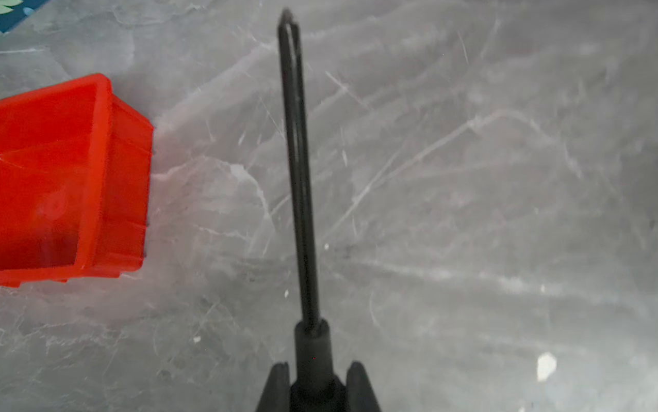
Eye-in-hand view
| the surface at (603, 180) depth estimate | 20 cm |
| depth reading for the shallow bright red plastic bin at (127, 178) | 26 cm |
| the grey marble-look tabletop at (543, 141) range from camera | 21 cm |
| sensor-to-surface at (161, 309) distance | 25 cm |
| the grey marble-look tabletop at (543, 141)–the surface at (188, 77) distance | 28 cm |
